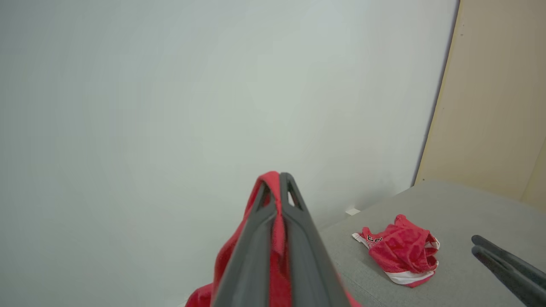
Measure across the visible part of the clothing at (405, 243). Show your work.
Real size: about 13.6 cm
Opposite edges: (380, 266), (422, 228)
Apparent size = sqrt((422 - 380)^2 + (266 - 228)^2) = 57 px
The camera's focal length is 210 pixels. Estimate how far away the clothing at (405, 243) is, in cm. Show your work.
Distance = focal length * real size / apparent size = 210 * 13.6 / 57 = 50.1 cm
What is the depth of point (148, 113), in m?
0.47
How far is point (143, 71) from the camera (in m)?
0.44
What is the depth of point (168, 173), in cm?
52.4
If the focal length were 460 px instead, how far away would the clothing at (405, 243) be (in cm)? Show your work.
Distance = focal length * real size / apparent size = 460 * 13.6 / 57 = 109.8 cm
